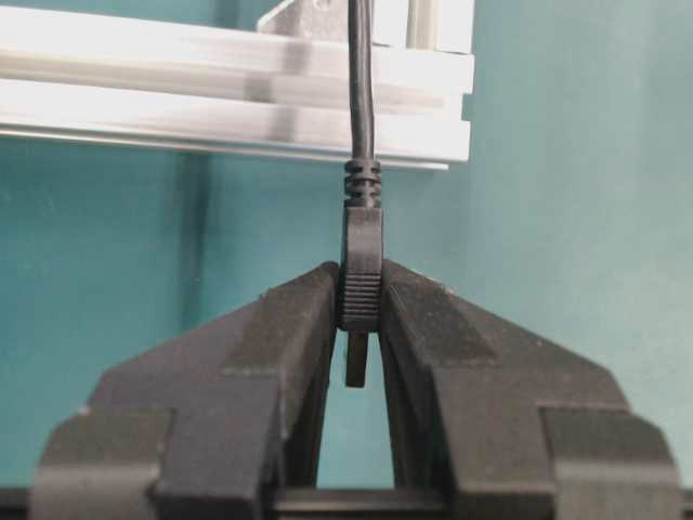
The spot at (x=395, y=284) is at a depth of 13.1 cm.
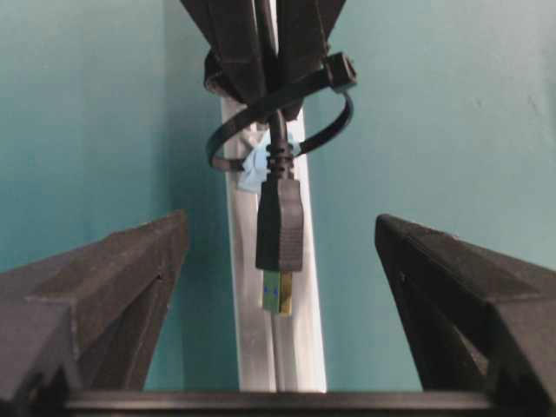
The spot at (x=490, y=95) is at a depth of 23.9 cm.
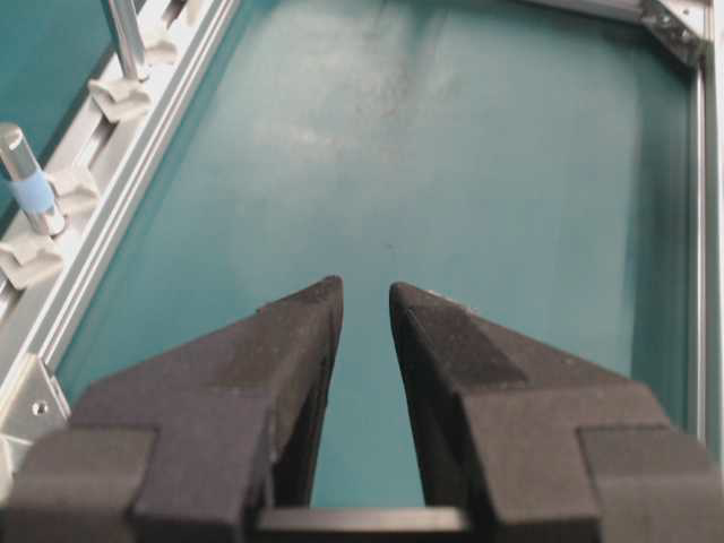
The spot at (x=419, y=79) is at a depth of 35.8 cm.
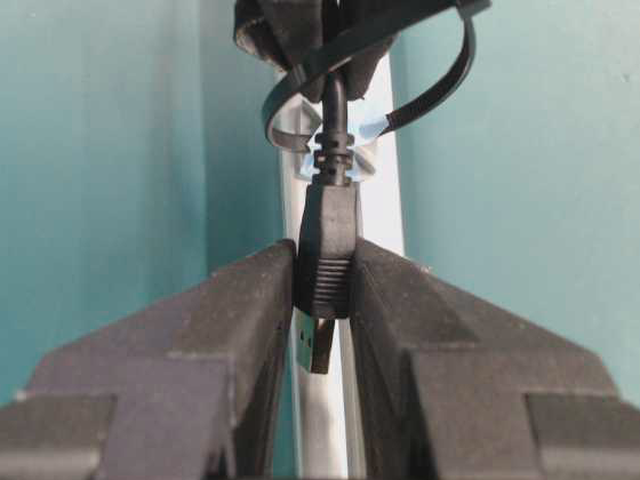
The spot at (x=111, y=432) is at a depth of 6.7 cm.
